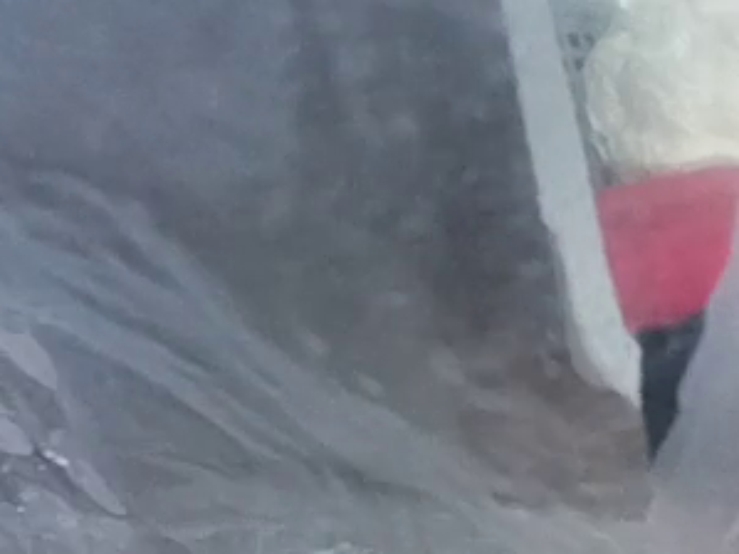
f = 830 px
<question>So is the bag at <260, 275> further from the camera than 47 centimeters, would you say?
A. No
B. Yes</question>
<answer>A.</answer>
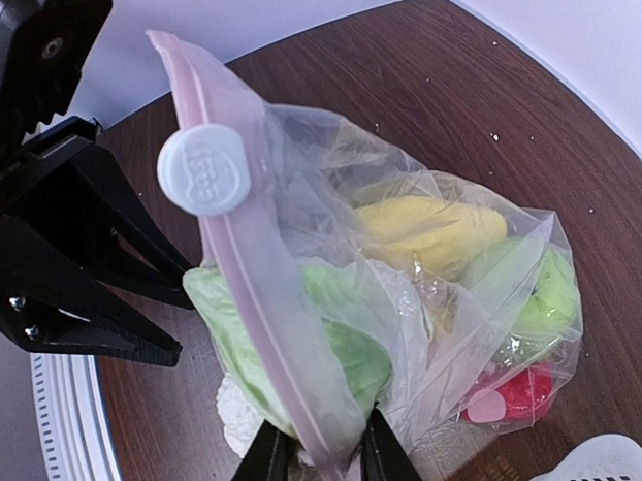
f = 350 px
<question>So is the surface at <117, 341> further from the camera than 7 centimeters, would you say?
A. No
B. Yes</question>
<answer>B.</answer>
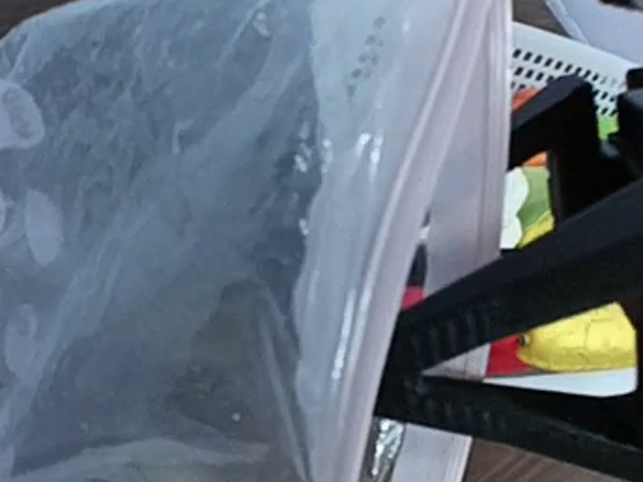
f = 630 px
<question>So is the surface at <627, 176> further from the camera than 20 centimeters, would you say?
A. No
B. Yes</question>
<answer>A.</answer>
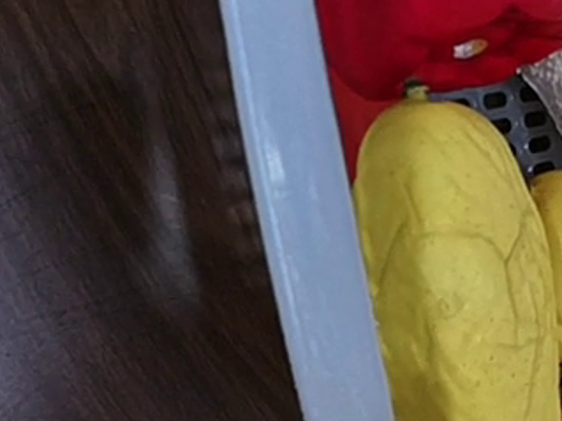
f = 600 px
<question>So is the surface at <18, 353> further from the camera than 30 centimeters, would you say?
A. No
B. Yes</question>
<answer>A.</answer>
